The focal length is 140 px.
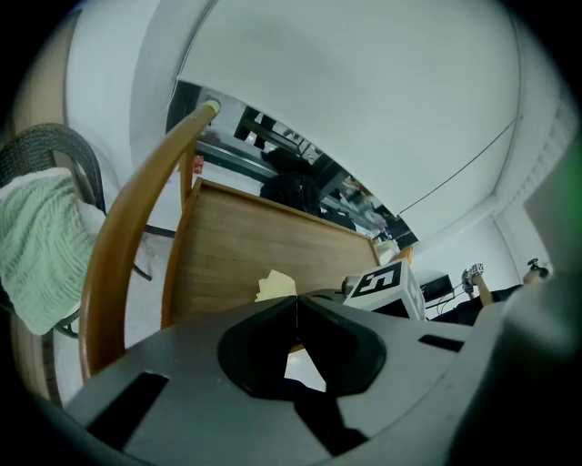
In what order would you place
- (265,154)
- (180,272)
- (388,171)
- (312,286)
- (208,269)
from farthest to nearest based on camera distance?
(265,154), (388,171), (312,286), (208,269), (180,272)

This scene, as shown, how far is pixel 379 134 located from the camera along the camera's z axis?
0.51 meters

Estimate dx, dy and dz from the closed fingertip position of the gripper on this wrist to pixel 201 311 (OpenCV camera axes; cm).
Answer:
(-13.4, 5.5, 3.9)

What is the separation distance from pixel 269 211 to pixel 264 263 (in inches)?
4.73

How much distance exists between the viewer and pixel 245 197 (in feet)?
0.88

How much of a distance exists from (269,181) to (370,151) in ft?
1.82

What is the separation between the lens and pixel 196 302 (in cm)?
15.0

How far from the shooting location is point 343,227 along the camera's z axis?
0.46 m

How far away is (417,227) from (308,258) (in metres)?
1.92

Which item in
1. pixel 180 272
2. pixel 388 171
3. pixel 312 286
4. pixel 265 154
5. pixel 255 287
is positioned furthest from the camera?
pixel 265 154

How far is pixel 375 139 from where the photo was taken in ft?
1.75

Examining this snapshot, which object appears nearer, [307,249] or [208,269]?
[208,269]

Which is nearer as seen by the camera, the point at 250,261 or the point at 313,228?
the point at 250,261

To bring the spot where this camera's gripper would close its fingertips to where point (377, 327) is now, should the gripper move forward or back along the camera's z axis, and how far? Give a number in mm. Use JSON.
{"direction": "back", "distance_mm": 58}

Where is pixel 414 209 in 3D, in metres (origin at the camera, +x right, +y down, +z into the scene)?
(1.178, -0.218, 1.097)

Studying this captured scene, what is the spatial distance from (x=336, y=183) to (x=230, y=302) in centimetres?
82.8

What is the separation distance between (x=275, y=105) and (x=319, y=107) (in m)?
0.17

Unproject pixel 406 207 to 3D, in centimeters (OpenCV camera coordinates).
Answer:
(101.6, -21.8, 104.6)

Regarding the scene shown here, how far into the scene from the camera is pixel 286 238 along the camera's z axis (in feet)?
0.99

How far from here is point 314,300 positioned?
0.308 ft

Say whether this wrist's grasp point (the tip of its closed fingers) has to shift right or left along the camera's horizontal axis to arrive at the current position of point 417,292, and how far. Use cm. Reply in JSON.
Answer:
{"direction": "right", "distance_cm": 11.5}

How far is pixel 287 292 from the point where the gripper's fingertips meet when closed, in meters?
0.10

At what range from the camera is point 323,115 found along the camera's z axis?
0.44 metres

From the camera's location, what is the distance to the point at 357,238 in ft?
1.69

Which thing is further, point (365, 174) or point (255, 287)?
point (365, 174)

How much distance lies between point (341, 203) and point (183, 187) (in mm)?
1248

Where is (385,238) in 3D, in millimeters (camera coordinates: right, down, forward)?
(857, 59, 1168)
